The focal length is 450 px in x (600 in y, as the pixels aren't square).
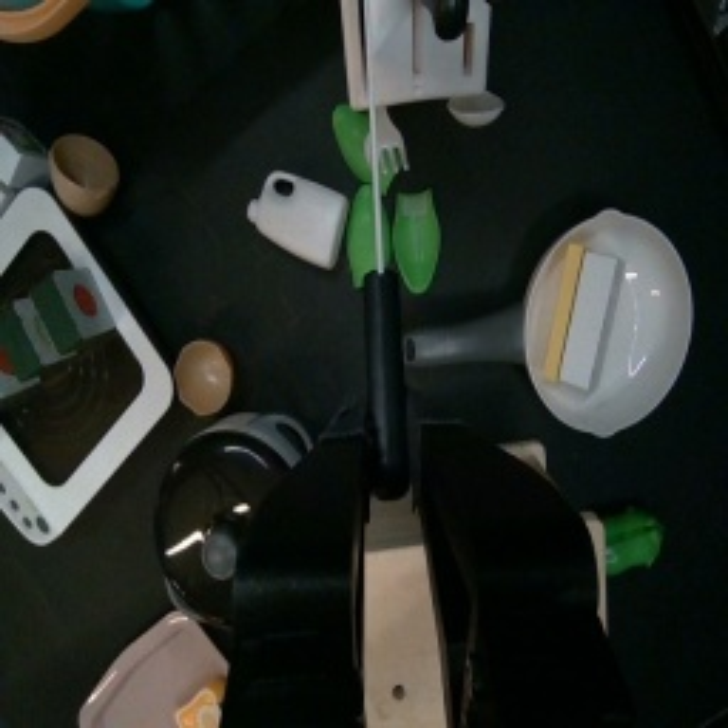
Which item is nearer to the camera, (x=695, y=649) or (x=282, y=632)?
(x=282, y=632)

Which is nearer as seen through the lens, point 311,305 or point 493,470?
point 493,470

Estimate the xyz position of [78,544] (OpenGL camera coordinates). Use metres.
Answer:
(-0.248, -0.117, -0.385)

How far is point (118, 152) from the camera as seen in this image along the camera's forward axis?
33.5cm

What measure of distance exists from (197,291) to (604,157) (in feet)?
1.026

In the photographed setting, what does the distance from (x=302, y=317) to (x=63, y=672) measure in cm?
33.5

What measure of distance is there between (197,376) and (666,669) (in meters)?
0.429

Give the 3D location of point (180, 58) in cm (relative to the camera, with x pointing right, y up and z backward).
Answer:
(-13.3, 16.8, -32.2)

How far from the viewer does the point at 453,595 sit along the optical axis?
107 millimetres

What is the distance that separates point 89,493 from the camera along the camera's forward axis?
13.47 inches

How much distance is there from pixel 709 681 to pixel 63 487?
542mm

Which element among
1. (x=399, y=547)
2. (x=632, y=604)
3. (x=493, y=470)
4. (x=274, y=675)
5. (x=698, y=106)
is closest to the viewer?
(x=274, y=675)

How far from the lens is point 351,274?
34.1 cm

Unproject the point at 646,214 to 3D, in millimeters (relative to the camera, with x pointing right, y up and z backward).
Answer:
(208, 83, -324)

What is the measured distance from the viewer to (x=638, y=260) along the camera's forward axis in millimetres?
313

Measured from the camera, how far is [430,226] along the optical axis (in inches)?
12.83

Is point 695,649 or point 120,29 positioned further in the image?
point 695,649

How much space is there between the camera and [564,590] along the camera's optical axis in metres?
0.072

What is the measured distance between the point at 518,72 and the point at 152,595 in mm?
432

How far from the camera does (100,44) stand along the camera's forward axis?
325mm

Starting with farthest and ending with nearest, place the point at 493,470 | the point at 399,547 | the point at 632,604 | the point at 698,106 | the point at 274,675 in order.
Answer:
the point at 632,604, the point at 698,106, the point at 399,547, the point at 493,470, the point at 274,675

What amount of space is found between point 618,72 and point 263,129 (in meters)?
0.255

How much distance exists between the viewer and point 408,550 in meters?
0.259
